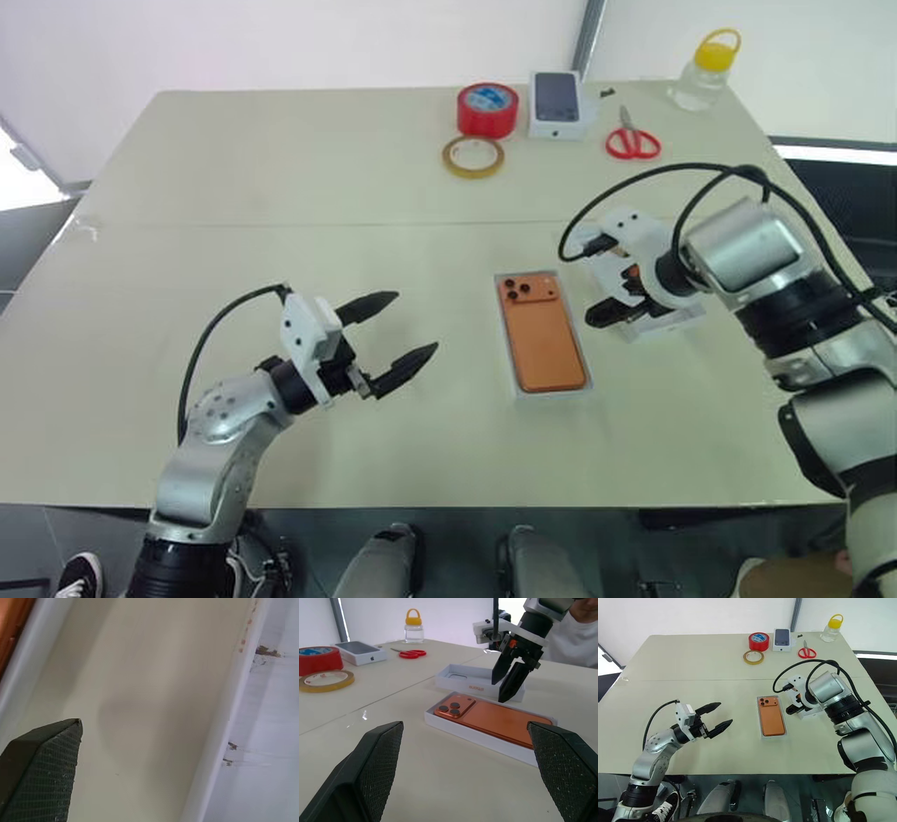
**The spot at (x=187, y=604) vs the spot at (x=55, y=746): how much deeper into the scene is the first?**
The spot at (x=187, y=604) sits 3.1 centimetres further back.

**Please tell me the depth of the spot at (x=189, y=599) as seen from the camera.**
11.2 centimetres.

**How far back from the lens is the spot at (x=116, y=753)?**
The depth is 12.1 centimetres.

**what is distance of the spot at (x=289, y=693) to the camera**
I'd say 11.9 centimetres.

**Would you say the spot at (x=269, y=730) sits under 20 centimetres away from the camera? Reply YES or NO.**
YES

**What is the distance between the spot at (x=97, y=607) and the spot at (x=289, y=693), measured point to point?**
Looks like 7.3 centimetres.

